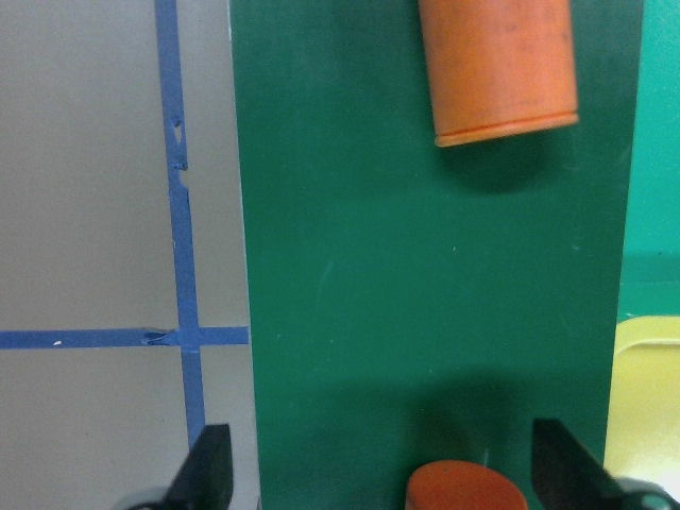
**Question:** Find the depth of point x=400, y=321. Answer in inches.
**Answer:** Point x=400, y=321 sits about 7.6 inches away.

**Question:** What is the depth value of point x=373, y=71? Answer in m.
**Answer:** 0.174 meters from the camera.

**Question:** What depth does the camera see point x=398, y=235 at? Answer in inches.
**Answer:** Depth: 7.3 inches.

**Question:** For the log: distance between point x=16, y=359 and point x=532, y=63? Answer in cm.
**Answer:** That's roughly 27.6 centimeters.

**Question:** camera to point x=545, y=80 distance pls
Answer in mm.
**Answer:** 145 millimeters.

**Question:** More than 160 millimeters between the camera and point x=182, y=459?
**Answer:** Yes

